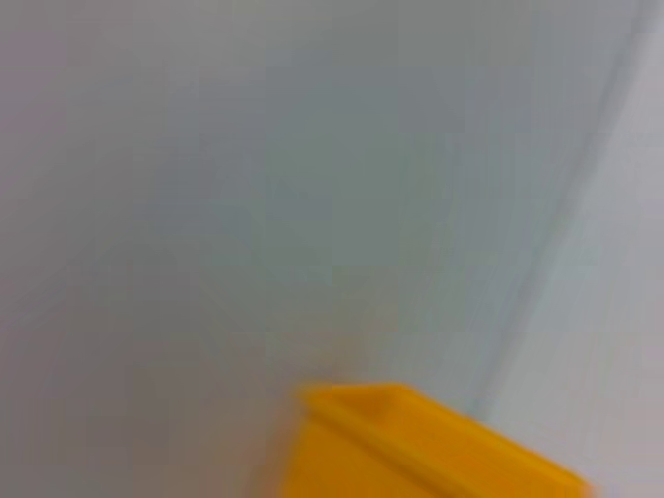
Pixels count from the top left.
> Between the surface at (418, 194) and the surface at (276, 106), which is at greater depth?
the surface at (418, 194)
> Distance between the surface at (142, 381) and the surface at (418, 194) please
29.3 cm
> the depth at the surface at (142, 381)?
38.8 cm
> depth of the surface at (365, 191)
50.0 cm
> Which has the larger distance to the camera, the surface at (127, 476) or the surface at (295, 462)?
the surface at (295, 462)
